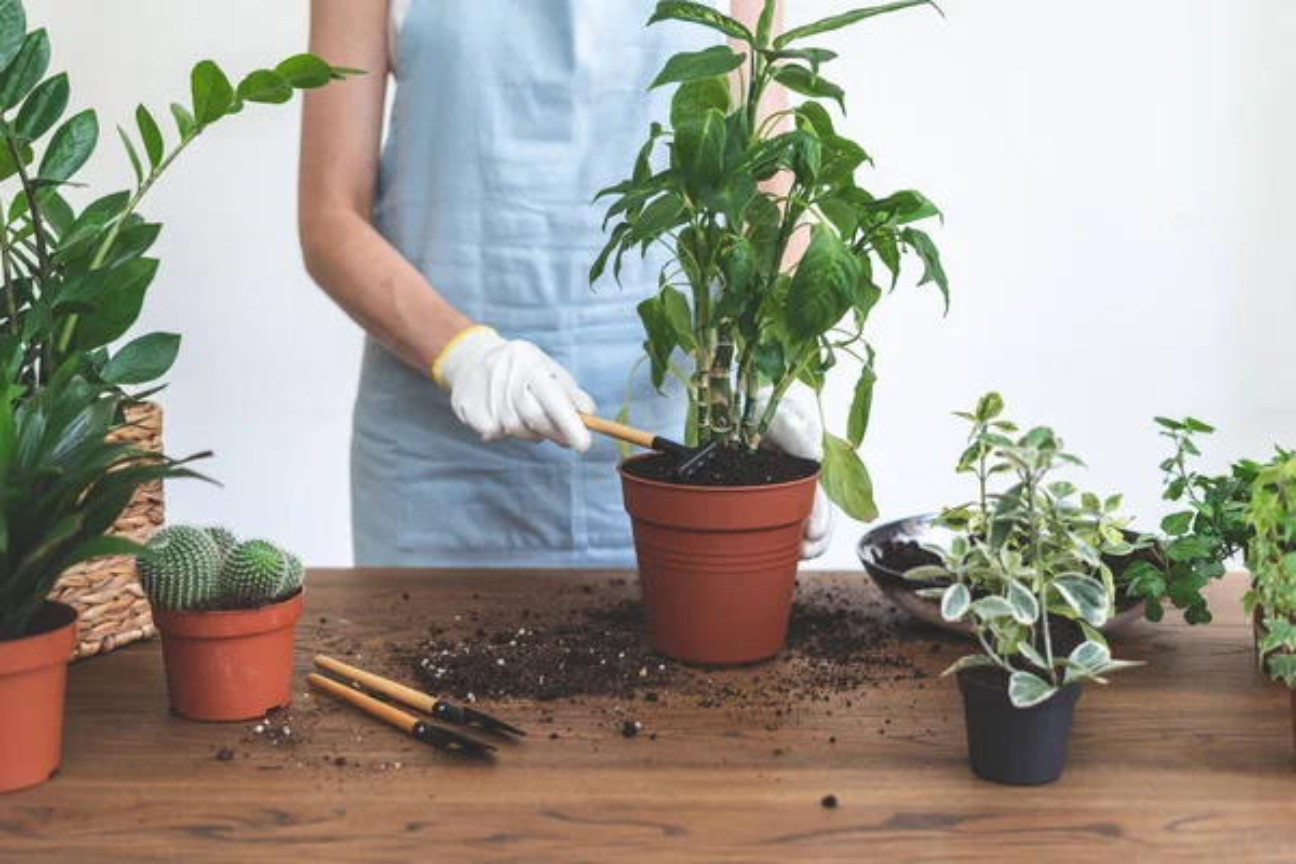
Which is closer to the camera if you compare the white gardening glove at column 802, row 443 and the black plastic pot at column 1014, row 731?
=> The black plastic pot
Need depth of the wooden-handled garden tool at column 415, row 698 from the camera. (Unit: feet)
=> 5.4 feet
Estimate how far from the lens the orange plastic pot at column 718, row 564 is. (Unit: feet)
=> 5.8 feet
Between the wooden-handled garden tool at column 415, row 698 and the white gardening glove at column 802, row 443, how far is it (feet)?
=> 1.7 feet
Distance from camera to the dark ceramic bowl: does it exceed 10 feet?
=> No
Which one's nearer, point column 14, row 482 or point column 610, row 534?
=> Point column 14, row 482
Judge whether point column 59, row 489 lies more than 12 feet away from the camera.
=> No
is the camera less than 10 feet away from point column 407, row 454
=> Yes
